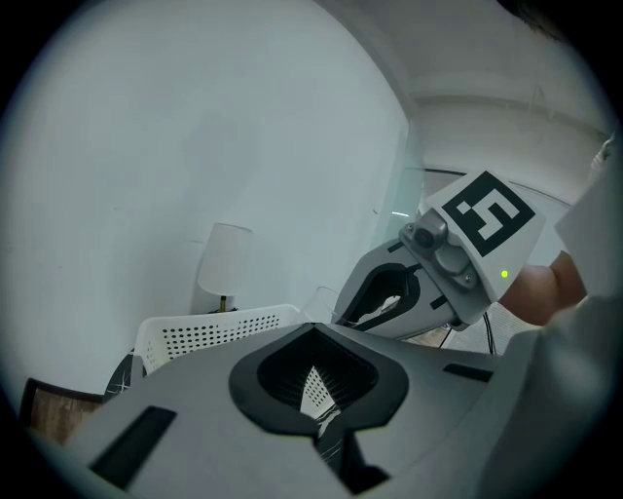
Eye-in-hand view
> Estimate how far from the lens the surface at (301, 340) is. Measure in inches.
It's 3 inches away.
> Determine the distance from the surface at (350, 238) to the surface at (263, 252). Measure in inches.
Around 23 inches, point to point.
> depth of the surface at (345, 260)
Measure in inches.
Maybe 38 inches.
